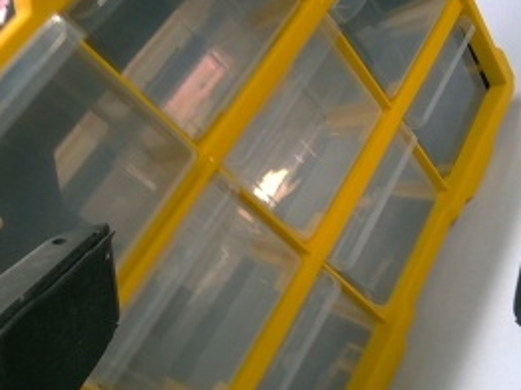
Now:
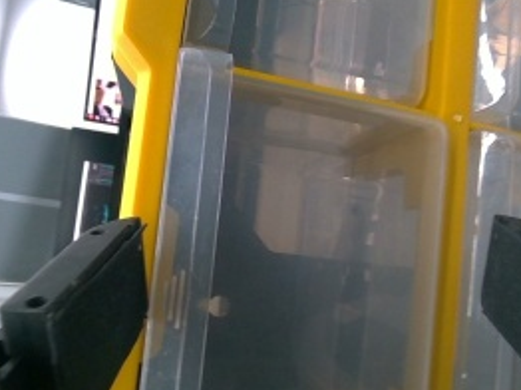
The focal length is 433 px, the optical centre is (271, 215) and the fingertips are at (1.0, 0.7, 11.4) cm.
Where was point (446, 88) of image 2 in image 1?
[214, 140]
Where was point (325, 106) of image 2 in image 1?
[147, 116]
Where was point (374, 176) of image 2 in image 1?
[148, 177]
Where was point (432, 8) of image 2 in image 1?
[234, 95]
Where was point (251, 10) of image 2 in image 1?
[123, 20]
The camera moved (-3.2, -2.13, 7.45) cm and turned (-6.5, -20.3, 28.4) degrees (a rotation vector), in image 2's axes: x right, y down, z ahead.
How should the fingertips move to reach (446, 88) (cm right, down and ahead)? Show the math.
In image 1: (214, 140)
Lens distortion: small
Without the rotation = (214, 140) rotated by (6.5, 20.3, -28.4) degrees = (321, 89)
Shift in x = 321 - 446 = -125 px
Pixels from centre = 321 - 271 = 50 px
Depth = (focal length · move right - pixels from centre · move ahead) / shift = (433 · (-3.2) - 50 · 7.45) / (-125) = (-1385.6 - 372.5) / (-125) = -1758.1 / (-125) = 14.1 cm
Right of the camera = (x - centre x) · depth / focal length = (446 - 271) · 14.1 / 433 = 5.7 cm
Down from the camera = (y - centre y) · depth / focal length = (88 - 215) · 14.1 / 433 = -4.1 cm
From the fingertips = (right, down, depth) - fingertips = (5.7, -4.1, 14.1) - (1.0, 0.7, 11.4) = (4.7, -4.8, 2.7) cm
If I closed now, would that point be between the fingertips? no
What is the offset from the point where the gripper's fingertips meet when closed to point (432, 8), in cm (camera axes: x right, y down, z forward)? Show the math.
In image 1: (234, 95)
Lens distortion: small
Without the rotation = (234, 95) rotated by (6.5, 20.3, -28.4) degrees = (316, 36)
Shift in x = 316 - 432 = -116 px
Pixels from centre = 316 - 271 = 45 px
Depth = (focal length · move right - pixels from centre · move ahead) / shift = (433 · (-3.2) - 45 · 7.45) / (-116) = (-1385.6 - 335.25) / (-116) = -1720.85 / (-116) = 14.8 cm
Right of the camera = (x - centre x) · depth / focal length = (432 - 271) · 14.8 / 433 = 5.5 cm
Down from the camera = (y - centre y) · depth / focal length = (8 - 215) · 14.8 / 433 = -7.1 cm
From the fingertips = (right, down, depth) - fingertips = (5.5, -7.1, 14.8) - (1.0, 0.7, 11.4) = (4.5, -7.8, 3.4) cm
If I closed now, would that point be between the fingertips? no
